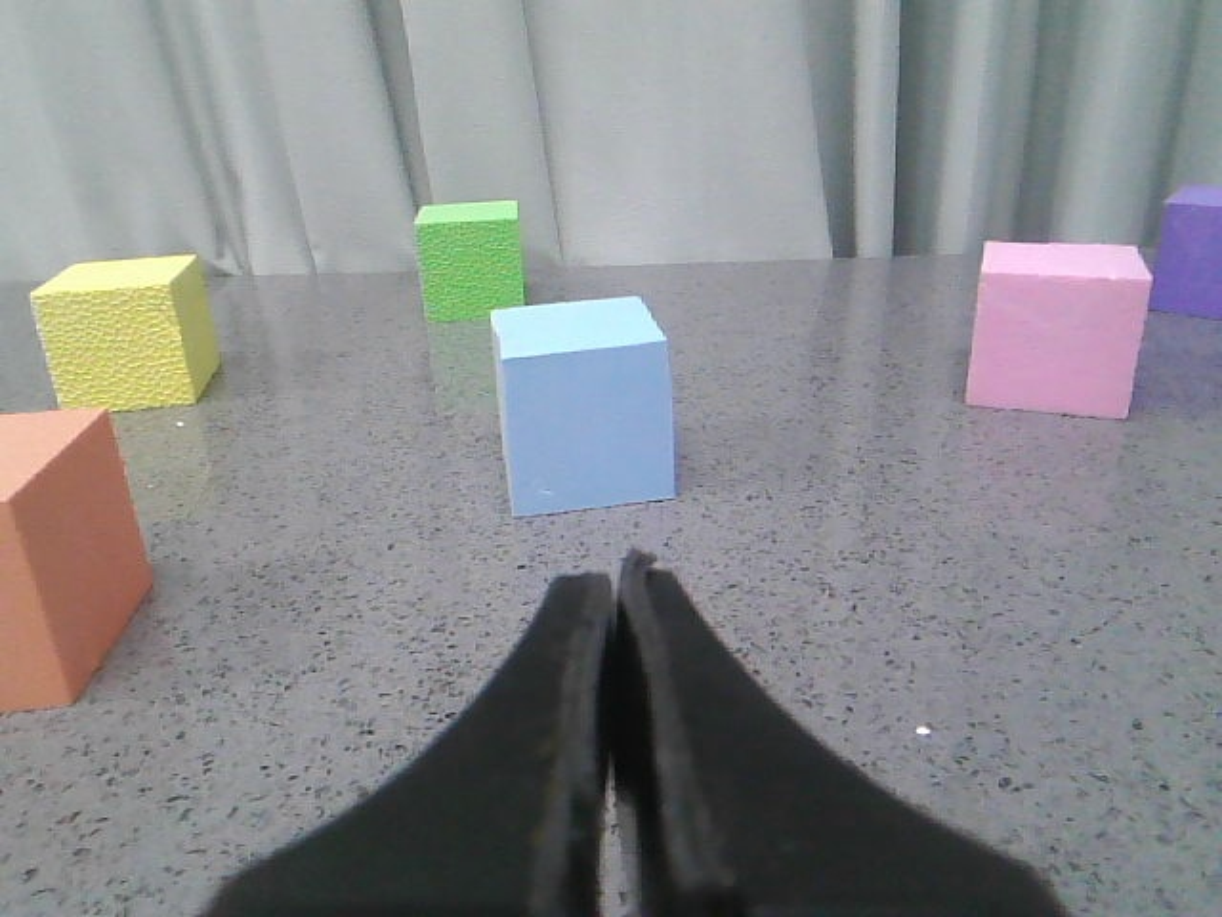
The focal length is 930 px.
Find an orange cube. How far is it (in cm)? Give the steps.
Location: (73, 562)
Edge pixels: (76, 411), (76, 698)
Size in the image = 698 - 411 = 287 px
Actual size ≈ 8.0 cm
Distance = focal length · actual size / size in the image = 930 · 8.0 / 287 = 25.9 cm
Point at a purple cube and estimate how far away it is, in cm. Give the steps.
Location: (1190, 249)
Edge pixels: (1185, 188), (1185, 314)
Size in the image = 314 - 188 = 126 px
Actual size ≈ 6.8 cm
Distance = focal length · actual size / size in the image = 930 · 6.8 / 126 = 50.2 cm
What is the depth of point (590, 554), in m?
0.308
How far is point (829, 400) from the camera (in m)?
0.424
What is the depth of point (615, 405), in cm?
32.4
